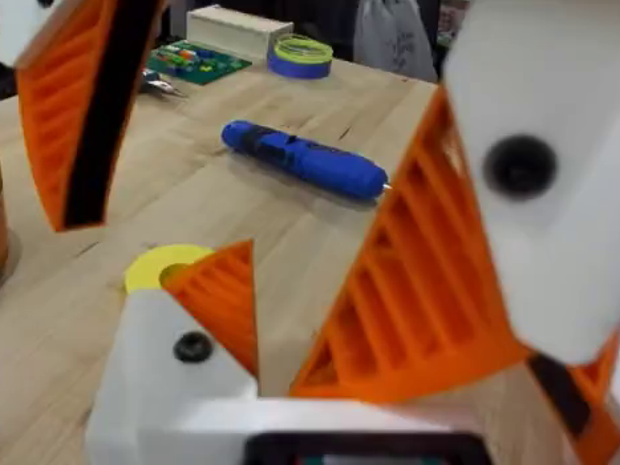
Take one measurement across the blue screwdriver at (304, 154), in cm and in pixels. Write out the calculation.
Physical span: about 4.2 cm
Edge pixels: (298, 177), (309, 141)
Apparent span = sqrt((309 - 298)^2 + (177 - 141)^2) = 38 px
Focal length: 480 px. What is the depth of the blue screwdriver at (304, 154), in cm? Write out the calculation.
Depth = focal length * physical span / apparent span = 480 * 4.2 / 38 = 53.1 cm
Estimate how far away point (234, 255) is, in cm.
15.2
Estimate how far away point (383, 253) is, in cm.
13.2
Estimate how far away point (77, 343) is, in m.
0.347
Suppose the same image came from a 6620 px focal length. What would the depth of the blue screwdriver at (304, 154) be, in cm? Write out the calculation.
Depth = focal length * physical span / apparent span = 6620 * 4.2 / 38 = 731.7 cm
